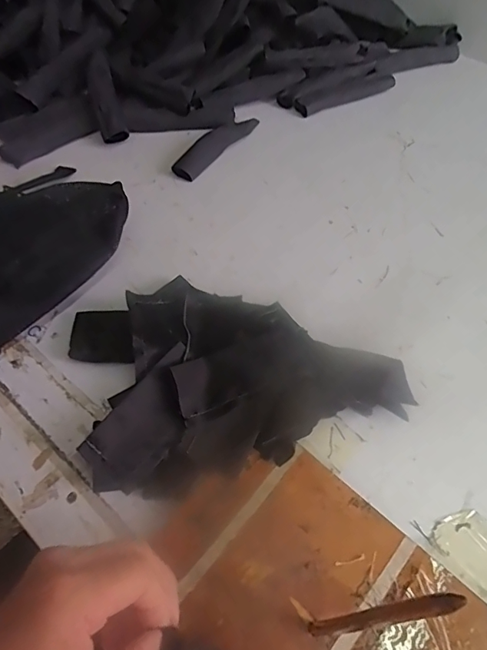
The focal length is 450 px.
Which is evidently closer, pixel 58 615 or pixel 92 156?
pixel 58 615

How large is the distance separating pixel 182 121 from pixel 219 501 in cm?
49.4

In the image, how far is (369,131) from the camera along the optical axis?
612 mm

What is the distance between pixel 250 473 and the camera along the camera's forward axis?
34.5cm

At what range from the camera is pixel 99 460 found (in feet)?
1.117

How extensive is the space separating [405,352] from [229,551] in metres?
0.233

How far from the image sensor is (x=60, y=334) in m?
0.430

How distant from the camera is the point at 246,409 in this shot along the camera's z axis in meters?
0.360

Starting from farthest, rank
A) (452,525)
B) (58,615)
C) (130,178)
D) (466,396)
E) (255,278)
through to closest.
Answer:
1. (130,178)
2. (255,278)
3. (466,396)
4. (452,525)
5. (58,615)

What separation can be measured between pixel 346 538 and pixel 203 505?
0.105m

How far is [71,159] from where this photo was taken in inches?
23.88

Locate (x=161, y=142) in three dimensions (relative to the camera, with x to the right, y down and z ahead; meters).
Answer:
(-0.109, -0.243, 0.597)

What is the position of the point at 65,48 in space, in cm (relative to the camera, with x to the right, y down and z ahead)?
(-24.7, -38.4, 62.3)

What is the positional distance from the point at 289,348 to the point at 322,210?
0.210 m

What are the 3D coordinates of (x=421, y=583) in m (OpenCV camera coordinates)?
(0.121, 0.176, 0.306)

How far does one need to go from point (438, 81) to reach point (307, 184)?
1.021 feet

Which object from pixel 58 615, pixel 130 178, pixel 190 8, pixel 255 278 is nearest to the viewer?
pixel 58 615

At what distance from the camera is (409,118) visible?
0.621 m

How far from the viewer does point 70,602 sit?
0.610 feet

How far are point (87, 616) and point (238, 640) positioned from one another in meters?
0.145

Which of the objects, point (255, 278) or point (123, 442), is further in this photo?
point (255, 278)

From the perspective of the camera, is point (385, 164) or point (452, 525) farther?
point (385, 164)

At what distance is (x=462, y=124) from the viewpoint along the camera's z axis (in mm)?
617
